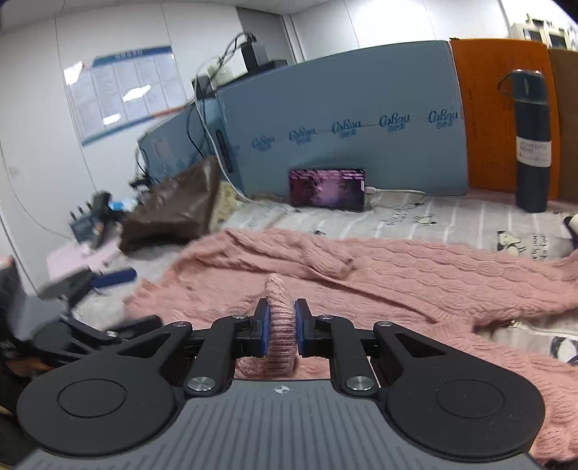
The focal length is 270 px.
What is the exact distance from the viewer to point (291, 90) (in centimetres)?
43.7

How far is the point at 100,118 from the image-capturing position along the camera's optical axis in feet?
5.716

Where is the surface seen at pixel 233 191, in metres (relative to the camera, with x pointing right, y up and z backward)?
(-0.102, 0.108, -0.576)

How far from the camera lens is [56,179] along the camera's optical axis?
153.5 cm

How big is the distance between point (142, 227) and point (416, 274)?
462 millimetres

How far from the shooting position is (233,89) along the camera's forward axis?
1.583 ft

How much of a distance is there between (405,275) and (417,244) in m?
0.058

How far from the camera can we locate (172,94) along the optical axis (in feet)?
7.338

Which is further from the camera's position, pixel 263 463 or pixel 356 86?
pixel 356 86

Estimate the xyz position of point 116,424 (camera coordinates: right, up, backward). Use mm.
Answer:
(-33, -37, -37)

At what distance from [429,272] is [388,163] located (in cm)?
25.7

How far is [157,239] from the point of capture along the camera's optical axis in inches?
19.25

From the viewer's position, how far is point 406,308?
0.686 ft

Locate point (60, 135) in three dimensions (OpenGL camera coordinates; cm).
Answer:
(-175.4, 84.3, -148.6)

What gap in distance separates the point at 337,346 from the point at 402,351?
20mm

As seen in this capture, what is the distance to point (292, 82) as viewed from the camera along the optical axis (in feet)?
1.408

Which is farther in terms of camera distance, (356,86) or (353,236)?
(356,86)

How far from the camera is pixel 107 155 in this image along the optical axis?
186.8cm

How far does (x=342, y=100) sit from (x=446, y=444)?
0.476 metres

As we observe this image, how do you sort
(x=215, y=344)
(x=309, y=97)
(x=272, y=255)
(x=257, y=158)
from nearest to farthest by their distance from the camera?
(x=215, y=344)
(x=272, y=255)
(x=309, y=97)
(x=257, y=158)

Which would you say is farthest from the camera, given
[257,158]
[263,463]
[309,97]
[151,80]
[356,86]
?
[151,80]

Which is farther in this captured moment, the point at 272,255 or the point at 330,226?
the point at 330,226

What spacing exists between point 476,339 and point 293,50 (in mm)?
4504
